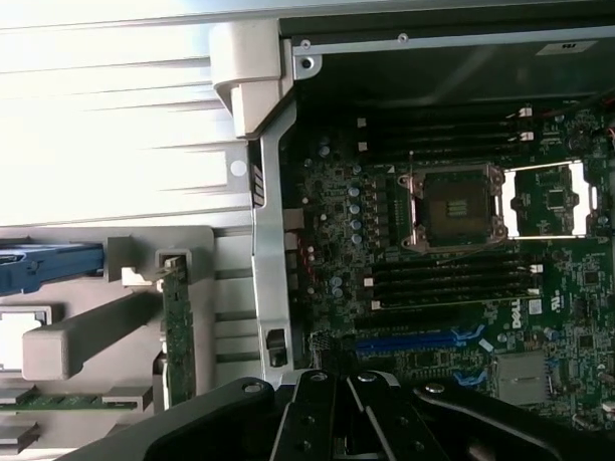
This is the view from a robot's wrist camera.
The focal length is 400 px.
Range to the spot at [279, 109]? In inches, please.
The spot at [279, 109] lies at roughly 8.3 inches from the camera.
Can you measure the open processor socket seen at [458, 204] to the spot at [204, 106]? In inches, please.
The open processor socket seen at [458, 204] and the spot at [204, 106] sit about 9.7 inches from each other.
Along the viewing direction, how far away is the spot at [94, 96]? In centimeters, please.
Seen from the camera, the spot at [94, 96] lies at a depth of 36.7 centimeters.
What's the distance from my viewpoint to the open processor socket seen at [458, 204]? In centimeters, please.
Along the camera's viewing axis, the open processor socket seen at [458, 204] is 34.9 centimeters out.
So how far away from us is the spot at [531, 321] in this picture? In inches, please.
Looking through the camera, the spot at [531, 321] is about 14.0 inches away.
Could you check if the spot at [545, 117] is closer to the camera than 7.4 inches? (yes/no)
no
